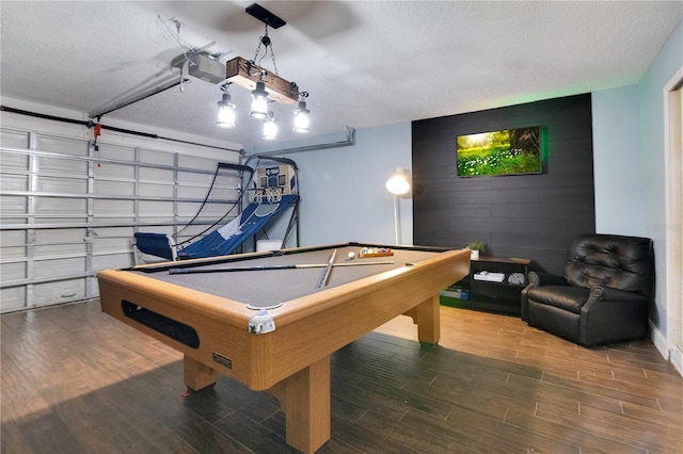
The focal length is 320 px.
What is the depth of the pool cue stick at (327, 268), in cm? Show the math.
Edge pixels: (337, 249), (320, 288)
Actual size: about 24.7 cm
Size in pixels = sqrt((337 - 320)^2 + (288 - 249)^2) = 43 px
Distance = focal length * actual size / size in pixels = 320 * 24.7 / 43 = 183.8 cm
